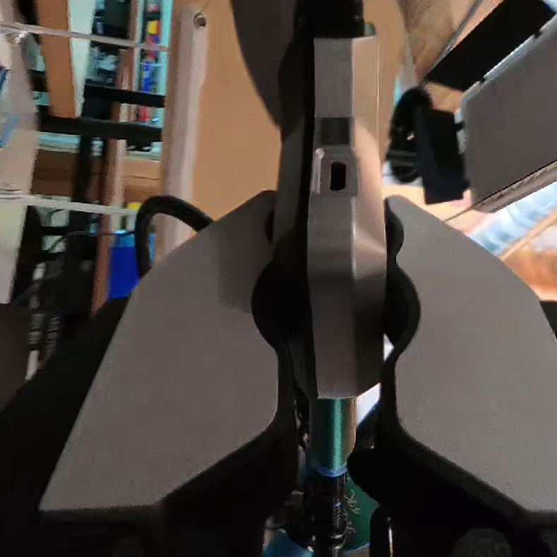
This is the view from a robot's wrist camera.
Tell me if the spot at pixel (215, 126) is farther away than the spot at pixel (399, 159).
no
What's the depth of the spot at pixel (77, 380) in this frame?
about 8.4 cm
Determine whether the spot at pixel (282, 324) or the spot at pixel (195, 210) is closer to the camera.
the spot at pixel (282, 324)
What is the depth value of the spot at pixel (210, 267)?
about 10.3 cm
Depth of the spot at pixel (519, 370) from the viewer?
about 7.9 cm
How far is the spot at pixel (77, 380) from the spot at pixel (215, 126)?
about 43.7 cm
